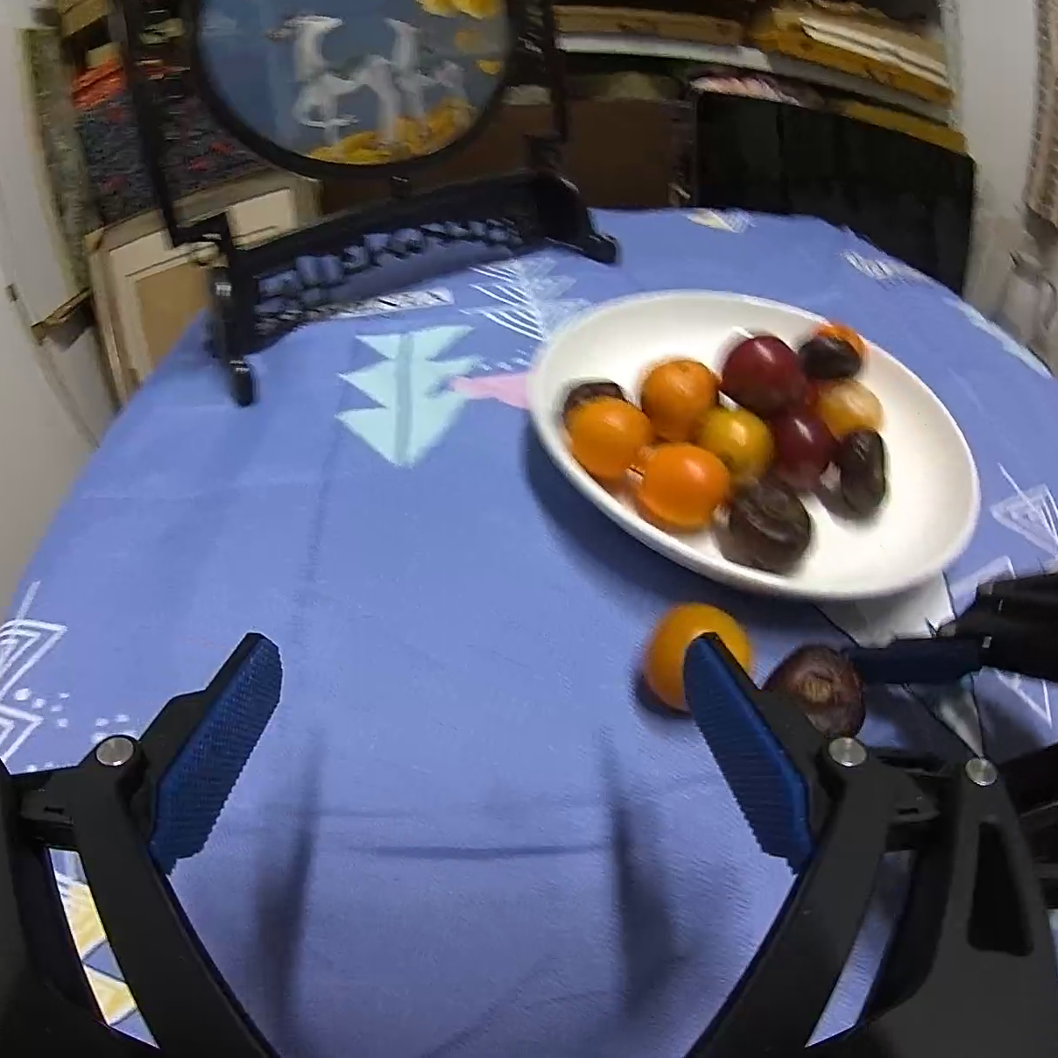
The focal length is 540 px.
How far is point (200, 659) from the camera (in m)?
0.20
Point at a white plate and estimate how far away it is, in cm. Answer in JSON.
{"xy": [923, 525], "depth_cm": 20.2}
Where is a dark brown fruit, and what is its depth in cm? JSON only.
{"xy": [821, 680], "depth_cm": 14.8}
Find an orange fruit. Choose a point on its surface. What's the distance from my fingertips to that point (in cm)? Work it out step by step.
Where the fingertips would meet: at (479, 635), depth ≈ 13.1 cm
Orange fruit: at (607, 431), depth ≈ 22.2 cm
Ahead = object depth − fingertip depth = 22.2 − 13.1 = 9.1 cm
Right of the fingertips ≈ 5.4 cm
Down from the fingertips ≈ -6.2 cm
Straight-line distance = √(ahead² + right² + down²) = √(9.1² + 5.4² + (-6.2)²) = 12.3 cm
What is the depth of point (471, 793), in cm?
15.9
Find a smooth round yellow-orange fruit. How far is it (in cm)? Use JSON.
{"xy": [689, 621], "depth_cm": 16.5}
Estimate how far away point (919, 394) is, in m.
0.25
